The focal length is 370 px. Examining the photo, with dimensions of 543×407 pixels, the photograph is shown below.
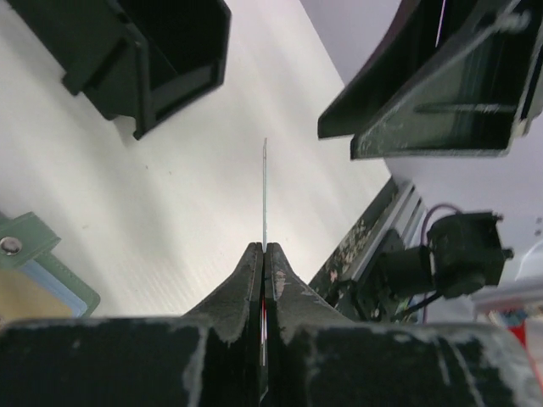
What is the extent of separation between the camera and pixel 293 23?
1.934 ft

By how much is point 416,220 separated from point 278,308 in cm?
65.4

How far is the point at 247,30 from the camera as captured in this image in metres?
0.469

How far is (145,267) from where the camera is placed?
253 mm

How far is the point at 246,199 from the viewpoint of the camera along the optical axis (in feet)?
1.169

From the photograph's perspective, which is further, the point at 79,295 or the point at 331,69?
the point at 331,69

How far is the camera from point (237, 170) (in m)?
0.363

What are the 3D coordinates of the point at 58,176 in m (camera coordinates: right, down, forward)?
(-0.135, -0.017, 0.230)

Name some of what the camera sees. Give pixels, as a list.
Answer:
- thin dark card (265, 195)

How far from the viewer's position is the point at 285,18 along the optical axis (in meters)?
0.574

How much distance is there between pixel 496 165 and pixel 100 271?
2.220 feet

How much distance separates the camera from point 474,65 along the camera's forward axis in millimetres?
177

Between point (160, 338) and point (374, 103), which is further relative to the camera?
point (374, 103)

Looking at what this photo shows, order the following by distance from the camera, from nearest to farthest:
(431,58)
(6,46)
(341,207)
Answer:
(431,58) → (6,46) → (341,207)

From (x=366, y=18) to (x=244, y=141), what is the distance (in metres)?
0.430

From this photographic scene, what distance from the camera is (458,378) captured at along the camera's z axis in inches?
1.19

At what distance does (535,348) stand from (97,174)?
735 millimetres

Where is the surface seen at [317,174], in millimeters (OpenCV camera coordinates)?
(60, -38, 477)
